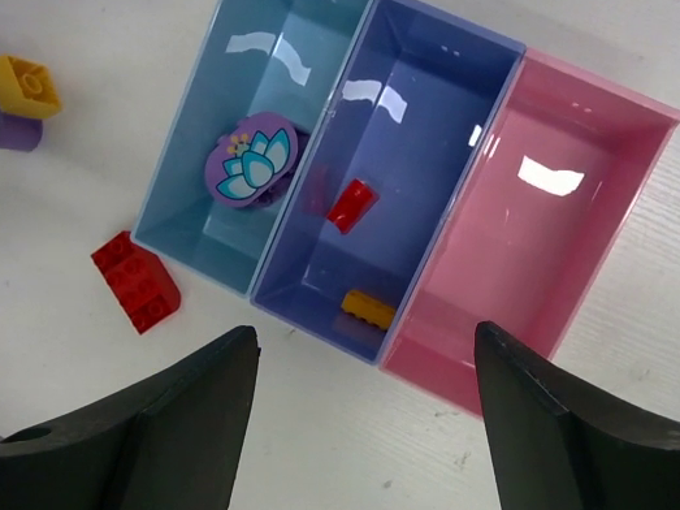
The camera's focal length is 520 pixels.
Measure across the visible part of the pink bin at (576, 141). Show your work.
True size: about 16.5 cm
Edges: (453, 401), (606, 80)
Size in the image = sqrt((606 - 453)^2 + (401 - 80)^2) = 356 px
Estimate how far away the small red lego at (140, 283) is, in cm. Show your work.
True size: about 6.0 cm
Edges: (113, 240), (163, 318)
Size in the image = sqrt((163 - 113)^2 + (318 - 240)^2) = 93 px
Depth = focal length * true size / size in the image = 520 * 6.0 / 93 = 33.5 cm
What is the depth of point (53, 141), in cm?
35.3
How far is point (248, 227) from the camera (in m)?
0.331
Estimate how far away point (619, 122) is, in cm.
25.4
